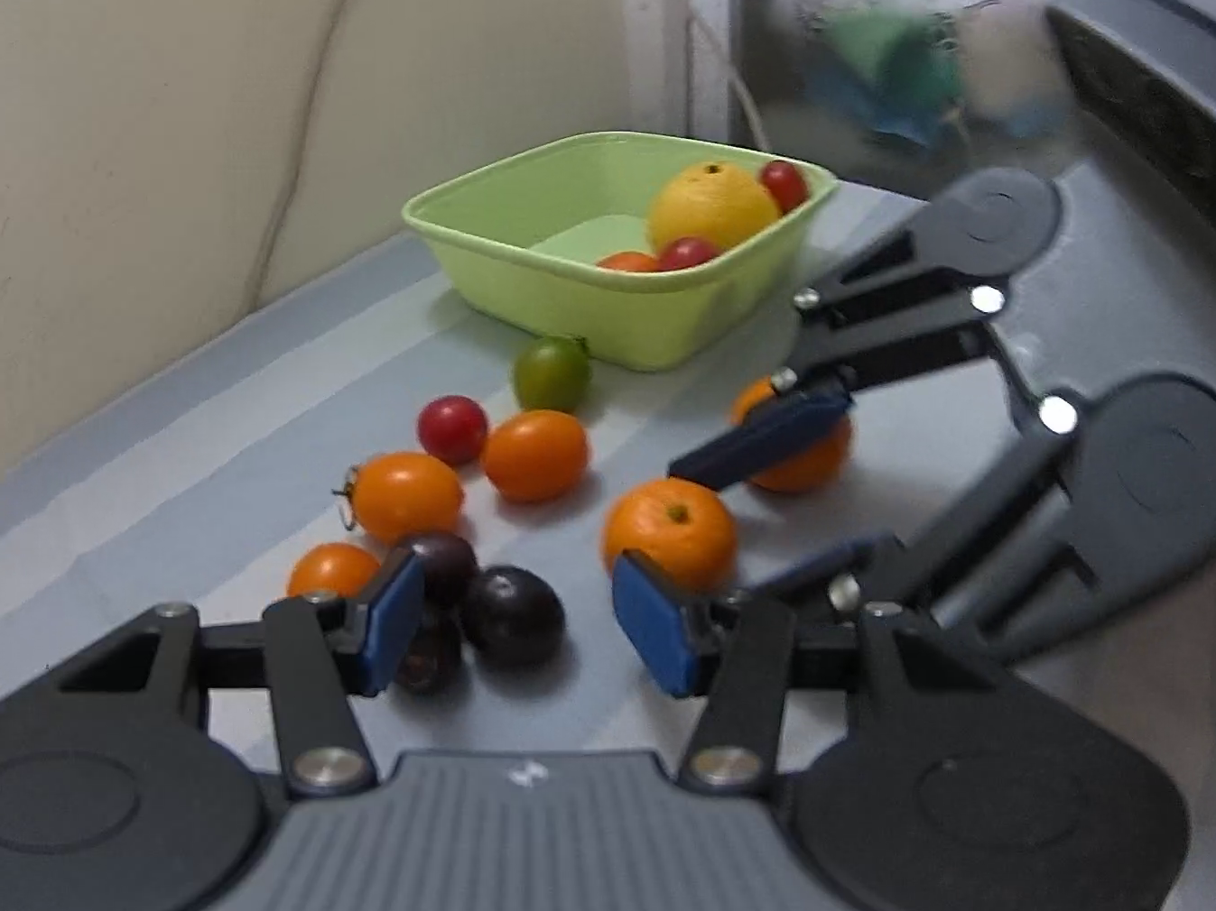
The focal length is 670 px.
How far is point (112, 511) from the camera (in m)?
0.247
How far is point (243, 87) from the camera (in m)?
0.336
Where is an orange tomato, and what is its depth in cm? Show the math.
Location: (538, 455)
Opposite edges: (485, 475), (586, 437)
Apparent size = √((586 - 485)² + (475 - 437)²) = 108 px
Actual size ≈ 3.5 cm
Depth = focal length · actual size / apparent size = 670 · 3.5 / 108 = 21.7 cm
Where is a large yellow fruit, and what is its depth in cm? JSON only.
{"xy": [719, 202], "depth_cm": 28.9}
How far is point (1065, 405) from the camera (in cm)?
11.4
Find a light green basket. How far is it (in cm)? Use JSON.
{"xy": [538, 267], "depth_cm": 25.6}
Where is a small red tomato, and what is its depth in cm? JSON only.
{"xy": [453, 426], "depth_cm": 23.8}
